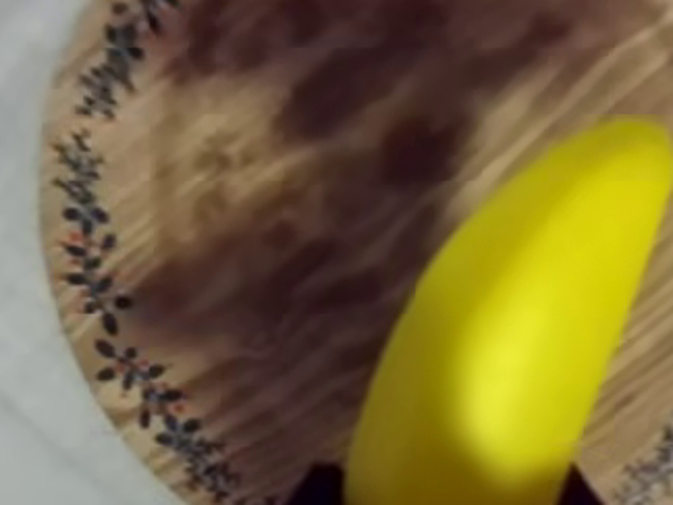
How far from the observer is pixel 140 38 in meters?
0.29

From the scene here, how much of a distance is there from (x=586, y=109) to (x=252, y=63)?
124 millimetres

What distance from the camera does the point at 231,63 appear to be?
0.29 metres

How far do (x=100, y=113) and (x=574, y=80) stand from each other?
17.6 centimetres

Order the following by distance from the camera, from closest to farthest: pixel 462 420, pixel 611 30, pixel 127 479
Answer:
pixel 462 420 < pixel 611 30 < pixel 127 479

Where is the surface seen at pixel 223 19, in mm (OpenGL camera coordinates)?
(-44, 86, -291)

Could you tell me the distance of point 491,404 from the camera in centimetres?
10.0

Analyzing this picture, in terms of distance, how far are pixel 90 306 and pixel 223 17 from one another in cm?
11.8

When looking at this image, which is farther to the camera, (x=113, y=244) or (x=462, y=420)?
(x=113, y=244)

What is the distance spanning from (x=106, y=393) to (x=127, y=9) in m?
0.14

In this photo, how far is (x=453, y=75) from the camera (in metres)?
0.29

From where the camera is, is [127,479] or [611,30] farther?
[127,479]

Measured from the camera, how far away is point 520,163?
0.29 meters

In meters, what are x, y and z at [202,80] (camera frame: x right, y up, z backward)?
(-0.051, 0.064, -0.293)

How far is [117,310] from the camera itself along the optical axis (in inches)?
11.69

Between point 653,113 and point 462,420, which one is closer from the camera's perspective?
point 462,420

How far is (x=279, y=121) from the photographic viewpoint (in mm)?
294

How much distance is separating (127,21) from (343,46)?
83 millimetres

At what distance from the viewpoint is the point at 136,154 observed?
295 mm

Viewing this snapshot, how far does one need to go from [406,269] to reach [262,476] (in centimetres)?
9.5

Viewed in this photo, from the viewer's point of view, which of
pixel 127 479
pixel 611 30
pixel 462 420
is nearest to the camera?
pixel 462 420

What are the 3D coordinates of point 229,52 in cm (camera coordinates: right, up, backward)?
(-4.1, 7.4, -29.2)

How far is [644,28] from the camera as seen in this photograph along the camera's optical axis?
277 millimetres
